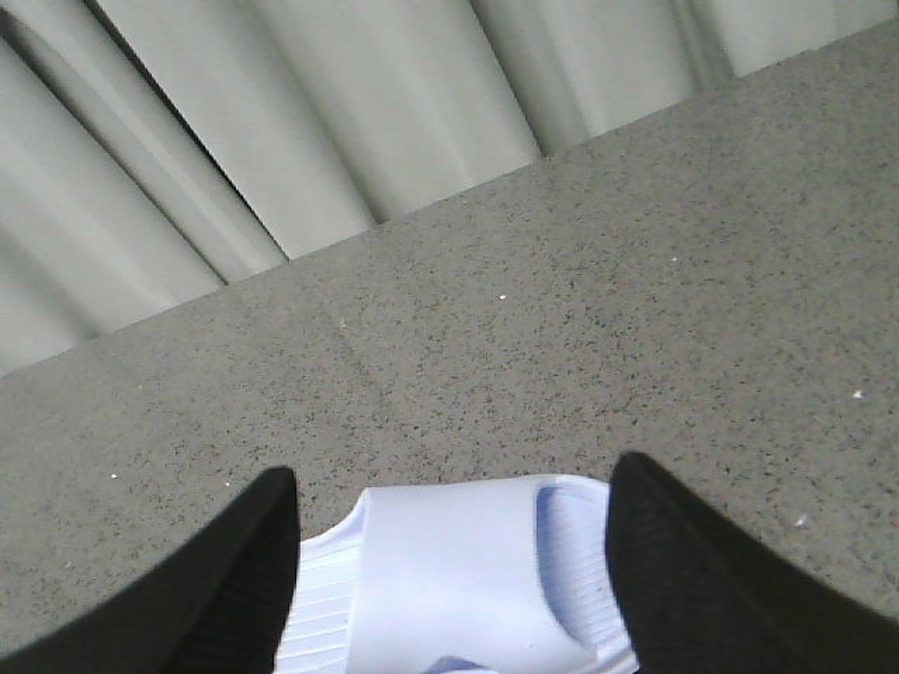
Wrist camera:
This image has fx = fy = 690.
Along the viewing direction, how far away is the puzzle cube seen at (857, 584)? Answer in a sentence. This photo doesn't show any puzzle cube.
